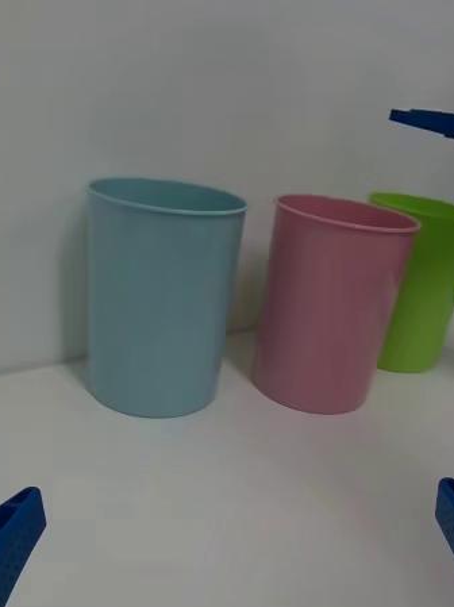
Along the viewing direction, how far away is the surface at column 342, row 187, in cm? 75.9
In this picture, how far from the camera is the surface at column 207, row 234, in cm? 46.1
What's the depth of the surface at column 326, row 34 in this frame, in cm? 65.1
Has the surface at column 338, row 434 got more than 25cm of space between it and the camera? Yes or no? yes
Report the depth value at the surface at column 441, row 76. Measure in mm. 793
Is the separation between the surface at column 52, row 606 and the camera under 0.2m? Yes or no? no
